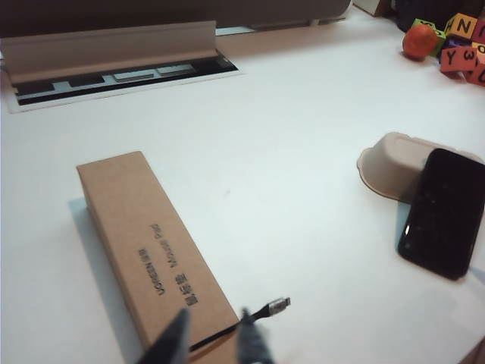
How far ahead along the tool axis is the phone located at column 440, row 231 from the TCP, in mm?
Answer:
280 mm
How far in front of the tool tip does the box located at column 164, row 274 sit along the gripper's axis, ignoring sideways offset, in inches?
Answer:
5.7 in
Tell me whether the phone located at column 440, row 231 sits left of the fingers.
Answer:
no
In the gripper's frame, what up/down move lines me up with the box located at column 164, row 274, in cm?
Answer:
down 12.4 cm
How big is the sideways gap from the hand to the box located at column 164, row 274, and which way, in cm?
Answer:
left 6.2 cm
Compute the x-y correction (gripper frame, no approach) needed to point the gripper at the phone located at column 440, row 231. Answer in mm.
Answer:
right 241 mm, down 178 mm
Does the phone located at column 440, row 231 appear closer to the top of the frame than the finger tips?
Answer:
yes
